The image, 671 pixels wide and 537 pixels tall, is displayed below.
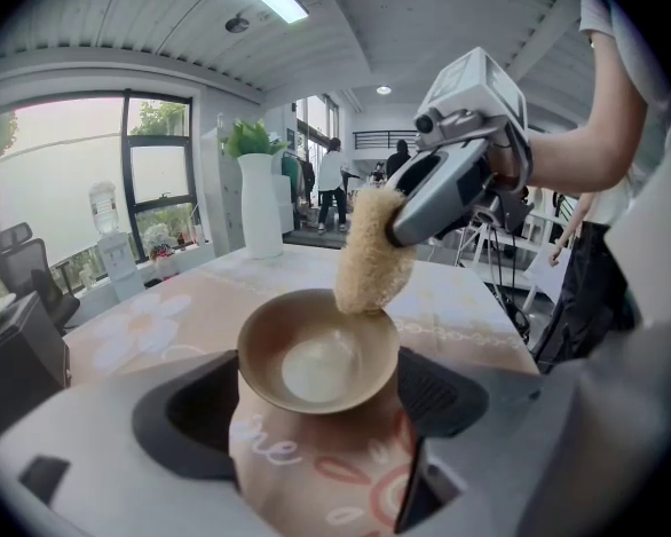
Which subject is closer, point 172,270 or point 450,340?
point 450,340

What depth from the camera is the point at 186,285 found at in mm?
252

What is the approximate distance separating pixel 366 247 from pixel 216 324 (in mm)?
196

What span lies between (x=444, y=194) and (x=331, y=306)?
0.128 m

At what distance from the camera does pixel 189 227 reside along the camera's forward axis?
1963 millimetres

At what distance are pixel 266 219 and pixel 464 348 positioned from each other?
0.407m

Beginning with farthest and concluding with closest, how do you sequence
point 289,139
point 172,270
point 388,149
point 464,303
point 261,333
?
point 388,149
point 289,139
point 172,270
point 464,303
point 261,333

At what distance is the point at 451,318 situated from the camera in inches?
7.79

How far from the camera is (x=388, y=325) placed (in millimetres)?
128

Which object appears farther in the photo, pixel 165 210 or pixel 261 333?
pixel 165 210

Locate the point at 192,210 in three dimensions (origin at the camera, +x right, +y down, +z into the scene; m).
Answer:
(-2.075, -0.869, 1.971)

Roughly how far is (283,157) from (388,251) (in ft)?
11.736

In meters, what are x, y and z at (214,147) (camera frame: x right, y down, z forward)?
(-1.414, -1.467, 1.508)

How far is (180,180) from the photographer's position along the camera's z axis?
1.685 meters

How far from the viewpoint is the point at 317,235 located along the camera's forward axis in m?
3.049

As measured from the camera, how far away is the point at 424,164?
0.446 feet

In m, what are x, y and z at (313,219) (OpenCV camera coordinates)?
(-0.447, -1.004, 3.390)

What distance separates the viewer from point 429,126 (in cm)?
12.0

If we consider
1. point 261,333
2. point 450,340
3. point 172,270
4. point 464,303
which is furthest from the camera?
point 172,270

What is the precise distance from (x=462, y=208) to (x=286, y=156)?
3746 millimetres

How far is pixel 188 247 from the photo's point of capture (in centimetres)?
185.7

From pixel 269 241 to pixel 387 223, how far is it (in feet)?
1.069
